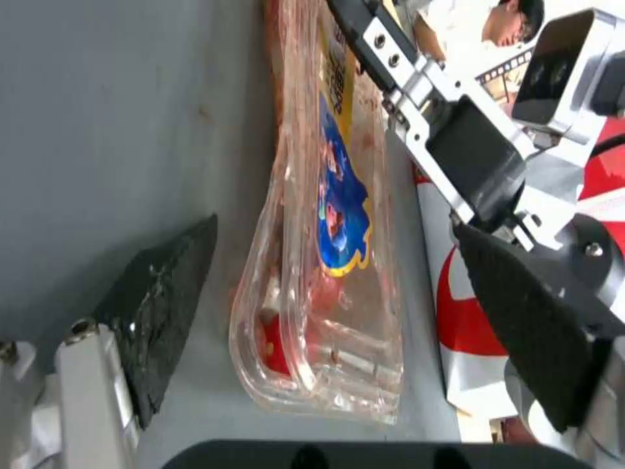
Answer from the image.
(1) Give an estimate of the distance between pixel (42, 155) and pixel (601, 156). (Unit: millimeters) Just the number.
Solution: 389
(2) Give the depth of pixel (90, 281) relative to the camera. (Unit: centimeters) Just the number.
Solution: 9.1
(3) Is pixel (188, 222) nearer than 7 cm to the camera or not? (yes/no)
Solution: No.
